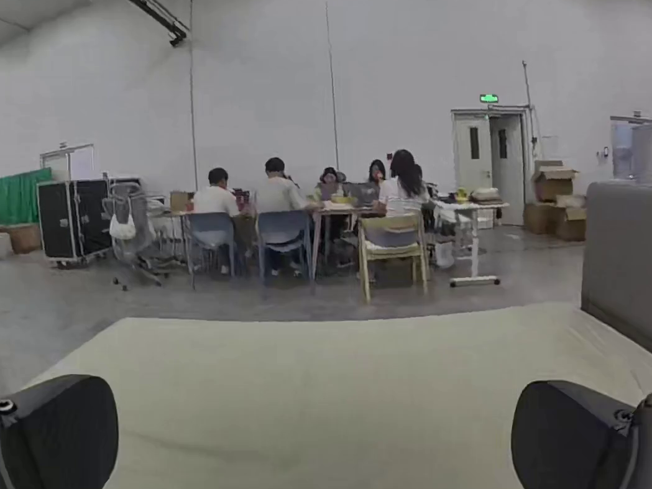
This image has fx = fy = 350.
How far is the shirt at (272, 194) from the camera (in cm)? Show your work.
Real size ≈ 43.5 cm
Edges: (255, 196), (300, 192)
Apparent size = √((300 − 255)² + (196 − 192)²) = 45 px
Distance from the camera = focal length × real size ÷ apparent size = 350 × 43.5 ÷ 45 = 338.3 cm
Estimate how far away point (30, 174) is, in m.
6.315
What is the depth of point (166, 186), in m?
6.290
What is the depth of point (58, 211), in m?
4.273
